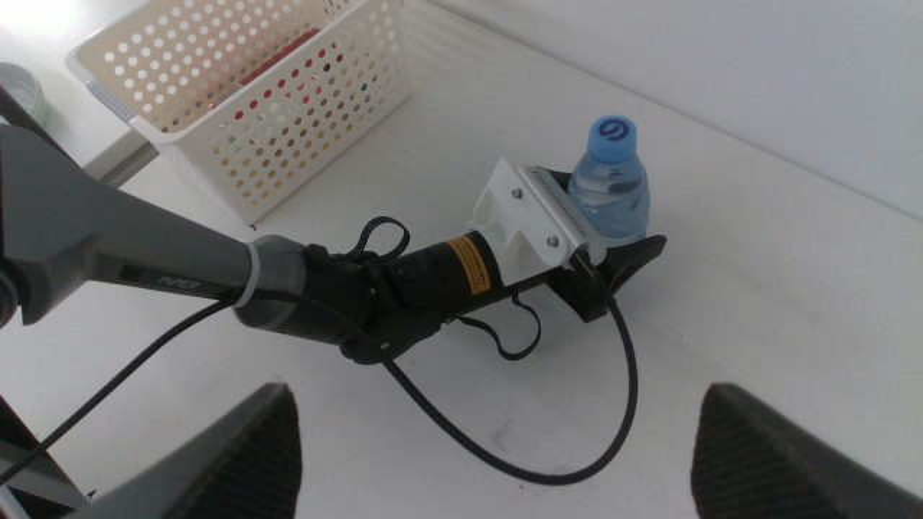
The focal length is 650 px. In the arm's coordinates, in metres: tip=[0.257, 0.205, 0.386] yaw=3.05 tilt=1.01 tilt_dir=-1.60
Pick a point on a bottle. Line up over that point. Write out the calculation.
Bottle: pixel (607, 188)
Spot straight below the gripper: below the image
Offset right in the image ≈ 0.071 m
Offset up in the image ≈ 0.266 m
Image right, in the arm's axes = (cos(yaw), sin(yaw)) = (cos(3.05), sin(3.05)) = (-0.996, 0.091)
Image up, in the arm's axes = (-sin(yaw), cos(yaw)) = (-0.091, -0.996)
Move = offset right · image right + offset up · image up = 0.071 · (-0.996, 0.091) + 0.266 · (-0.091, -0.996) = (-0.095, -0.258) m
Target = tip + move = (0.257, 0.205) + (-0.095, -0.258) = (0.162, -0.053) m
Length of the move = √((-0.095)² + (-0.258)²) = 0.275 m
Lined up already (within 0.02 m)? 0.275 ≥ 0.02, so no
